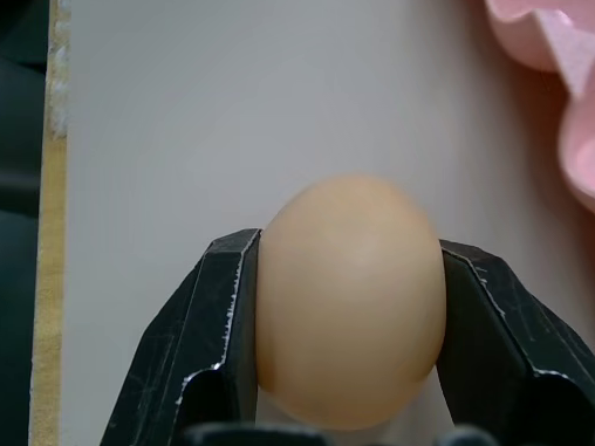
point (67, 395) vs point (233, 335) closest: Point (233, 335).
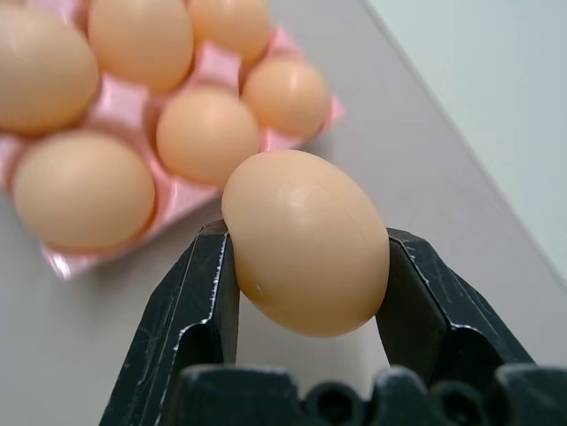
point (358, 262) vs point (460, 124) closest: Point (358, 262).
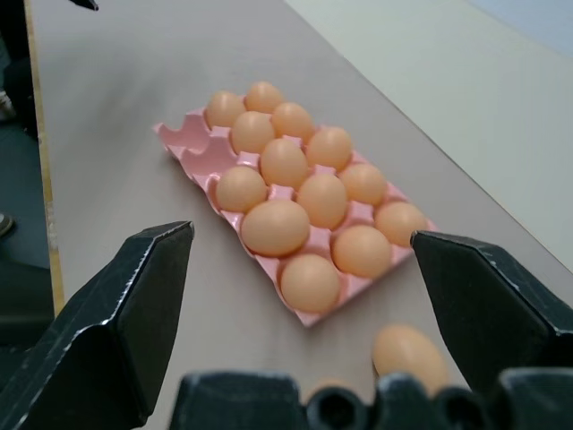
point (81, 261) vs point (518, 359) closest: Point (518, 359).
